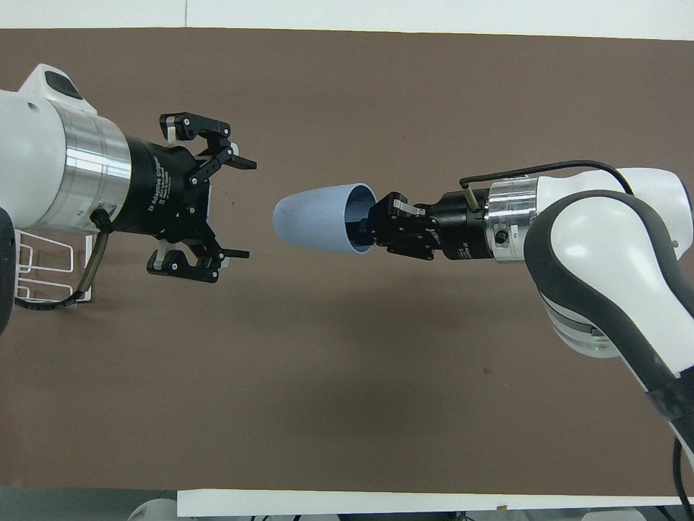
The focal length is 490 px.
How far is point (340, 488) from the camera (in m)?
0.82
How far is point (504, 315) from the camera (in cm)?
84.5
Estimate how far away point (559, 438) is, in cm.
82.4
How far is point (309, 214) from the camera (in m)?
0.54
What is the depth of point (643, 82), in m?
0.88
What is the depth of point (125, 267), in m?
0.84
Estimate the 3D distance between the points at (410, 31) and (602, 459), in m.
0.81
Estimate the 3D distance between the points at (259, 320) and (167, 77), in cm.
46.4
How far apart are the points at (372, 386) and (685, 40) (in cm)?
83.0
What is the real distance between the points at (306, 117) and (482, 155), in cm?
32.0
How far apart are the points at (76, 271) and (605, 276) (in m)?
0.86
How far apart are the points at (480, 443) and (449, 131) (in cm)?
54.1
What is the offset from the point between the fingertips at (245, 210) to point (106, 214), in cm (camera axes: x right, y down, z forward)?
-3.9, 2.1, -17.9
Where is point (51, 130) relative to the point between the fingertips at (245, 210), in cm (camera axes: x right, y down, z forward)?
-4.8, -2.5, -22.0
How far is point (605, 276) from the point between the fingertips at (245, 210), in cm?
35.7
